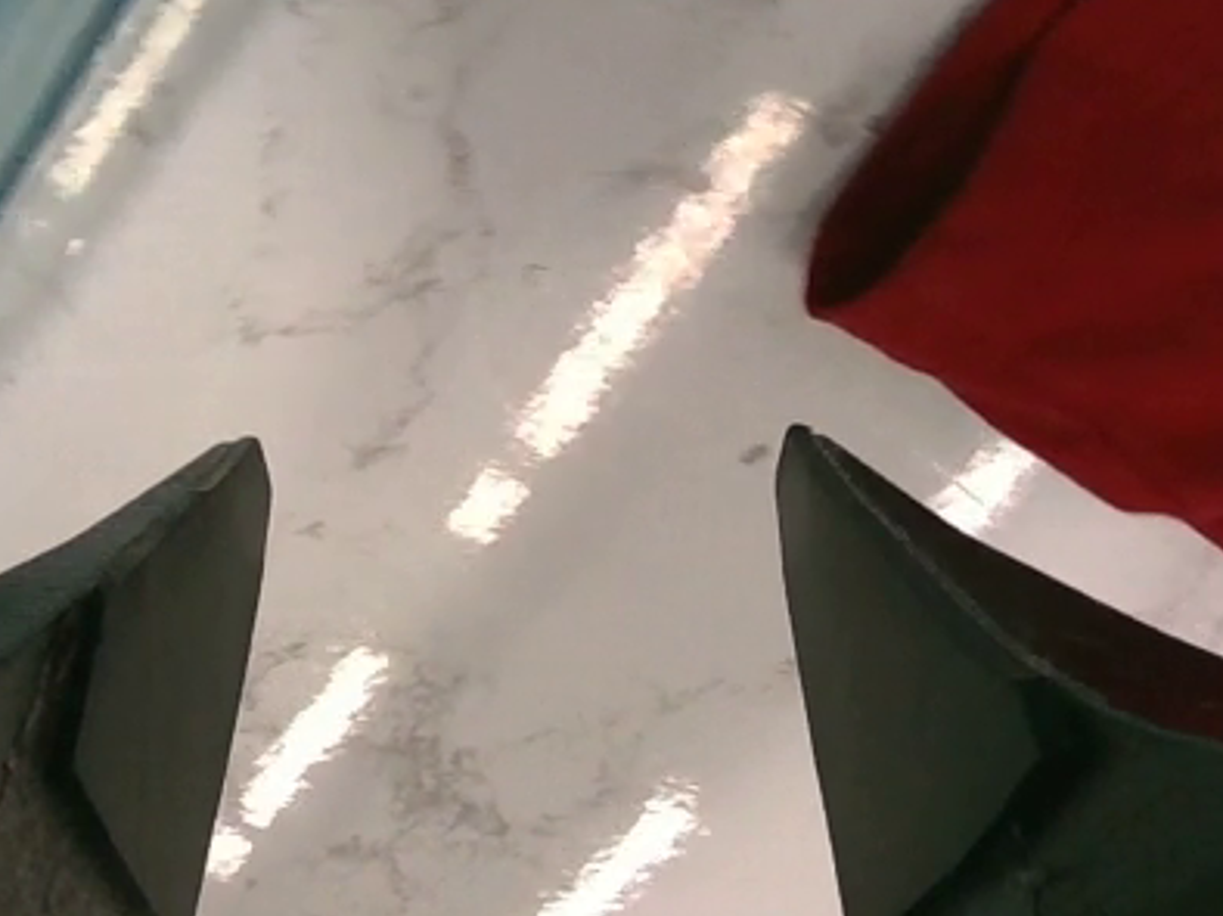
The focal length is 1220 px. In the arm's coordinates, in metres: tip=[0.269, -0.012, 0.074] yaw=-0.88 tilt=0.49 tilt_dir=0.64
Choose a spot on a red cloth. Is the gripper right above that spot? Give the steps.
Red cloth: at (1177, 218)
Spot straight below the gripper: (508, 283)
Gap right in the picture: about 0.112 m
Gap up in the picture: about 0.013 m
Picture right, in the arm's axes = (cos(yaw), sin(yaw)) = (cos(-0.88), sin(-0.88)) = (0.637, -0.771)
Picture up, in the arm's axes = (-sin(yaw), cos(yaw)) = (0.771, 0.637)
Move = gap right * picture right + gap up * picture up = 0.112 * (0.637, -0.771) + 0.013 * (0.771, 0.637) = (0.081, -0.078) m
New position = tip + move = (0.269, -0.012) + (0.081, -0.078) = (0.350, -0.090) m
Length of the move = sqrt(0.081^2 + (-0.078)^2) = 0.112 m
Lined up (within 0.02 m)? 0.112 >= 0.02, so no
